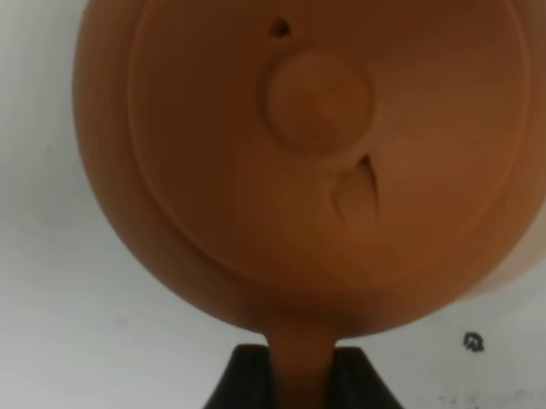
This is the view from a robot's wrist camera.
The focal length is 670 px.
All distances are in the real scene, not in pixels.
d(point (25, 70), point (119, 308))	10.0 cm.
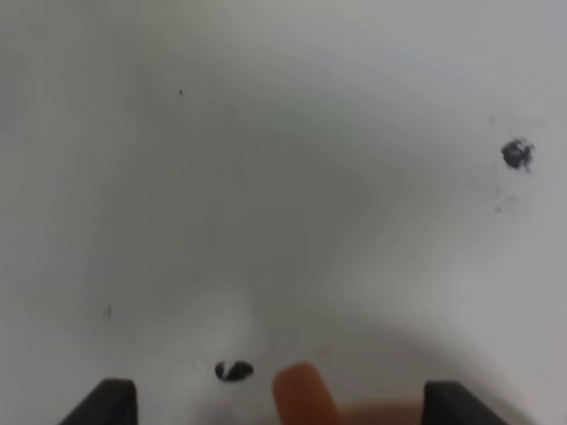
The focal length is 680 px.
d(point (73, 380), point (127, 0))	9.8 cm.
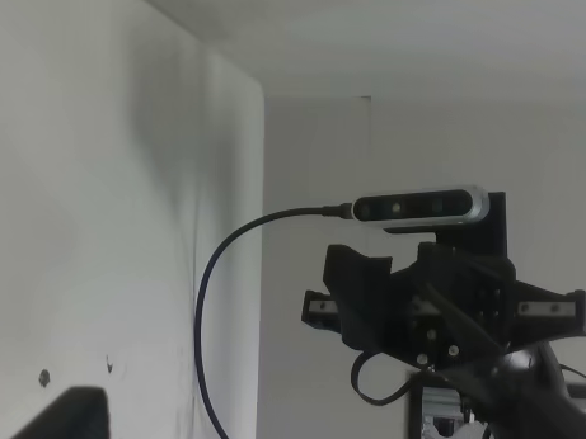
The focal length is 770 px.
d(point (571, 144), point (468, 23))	33.0 cm.
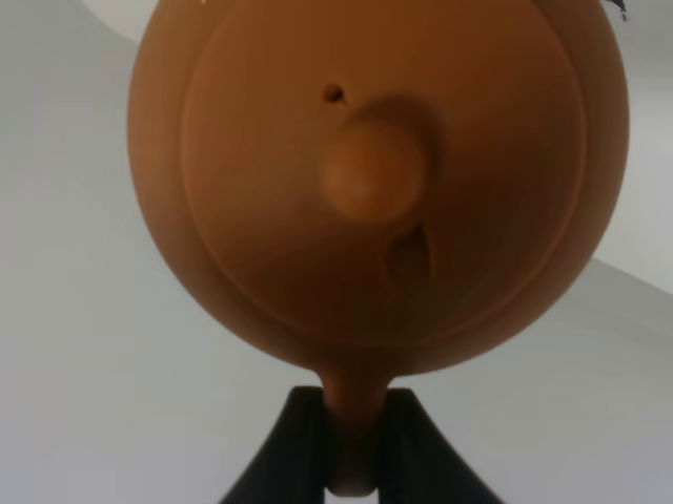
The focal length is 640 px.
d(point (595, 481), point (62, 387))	36.3 cm.
